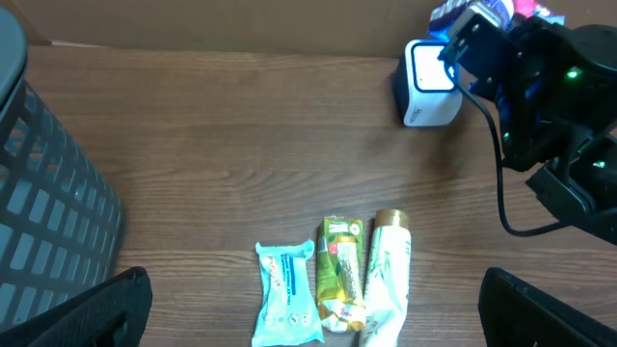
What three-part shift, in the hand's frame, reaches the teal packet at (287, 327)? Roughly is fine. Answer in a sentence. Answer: The arm brings its fingertips to the teal packet at (287, 327) by translating the gripper 3 cm to the left, 25 cm down and 18 cm forward.
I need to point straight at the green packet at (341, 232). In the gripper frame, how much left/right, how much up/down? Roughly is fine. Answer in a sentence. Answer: The sideways and vertical offset from the gripper's axis to the green packet at (341, 232) is 4 cm to the right and 17 cm down.
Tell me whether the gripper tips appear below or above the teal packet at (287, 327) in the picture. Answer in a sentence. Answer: The gripper tips appear above the teal packet at (287, 327) in the picture.
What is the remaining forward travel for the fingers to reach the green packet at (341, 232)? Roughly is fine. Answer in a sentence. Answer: The approach-axis offset between the TCP and the green packet at (341, 232) is 25 cm.
